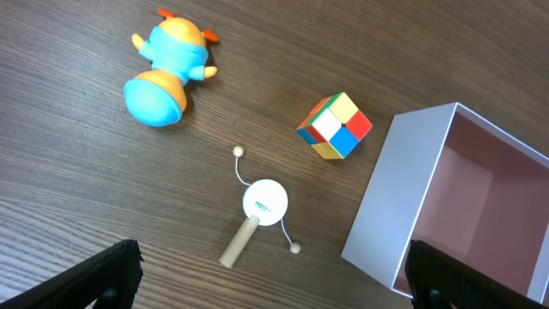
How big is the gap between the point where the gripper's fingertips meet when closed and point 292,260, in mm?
242

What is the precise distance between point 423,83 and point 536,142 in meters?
0.226

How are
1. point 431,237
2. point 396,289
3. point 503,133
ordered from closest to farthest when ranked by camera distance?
point 396,289 < point 503,133 < point 431,237

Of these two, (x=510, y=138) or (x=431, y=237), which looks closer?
(x=510, y=138)

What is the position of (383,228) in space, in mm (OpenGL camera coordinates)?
(113, -77, -289)

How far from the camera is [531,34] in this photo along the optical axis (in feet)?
1.396

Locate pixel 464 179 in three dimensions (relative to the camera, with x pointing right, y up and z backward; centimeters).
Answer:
(26.4, -3.5, -38.4)

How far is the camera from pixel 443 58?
14.99 inches

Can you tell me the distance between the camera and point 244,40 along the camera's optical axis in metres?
0.309

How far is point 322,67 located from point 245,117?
4.39 inches

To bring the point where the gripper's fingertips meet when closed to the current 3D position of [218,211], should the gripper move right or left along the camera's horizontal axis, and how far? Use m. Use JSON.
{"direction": "left", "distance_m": 0.060}

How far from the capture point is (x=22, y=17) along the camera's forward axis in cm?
25.6

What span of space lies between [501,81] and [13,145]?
605mm

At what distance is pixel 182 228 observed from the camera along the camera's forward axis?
0.289 metres

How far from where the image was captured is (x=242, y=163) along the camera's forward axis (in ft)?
1.005

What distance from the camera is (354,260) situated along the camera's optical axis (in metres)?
0.309

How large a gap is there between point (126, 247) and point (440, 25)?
0.453 m

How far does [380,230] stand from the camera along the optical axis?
292 millimetres

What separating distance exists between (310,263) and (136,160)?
223mm

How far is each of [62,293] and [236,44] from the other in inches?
11.39

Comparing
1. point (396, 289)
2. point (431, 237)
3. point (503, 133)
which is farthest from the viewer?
point (431, 237)

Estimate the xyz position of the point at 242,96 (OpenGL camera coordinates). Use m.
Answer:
(-0.036, 0.064, -0.308)

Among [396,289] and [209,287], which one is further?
[209,287]

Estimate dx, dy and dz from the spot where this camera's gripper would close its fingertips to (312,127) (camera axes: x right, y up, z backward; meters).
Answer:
(0.039, 0.061, -0.183)

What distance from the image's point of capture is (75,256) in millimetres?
264

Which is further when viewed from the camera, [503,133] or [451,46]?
[451,46]

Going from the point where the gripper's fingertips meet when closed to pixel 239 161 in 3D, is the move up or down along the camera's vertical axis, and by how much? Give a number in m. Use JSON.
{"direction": "up", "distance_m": 0.026}
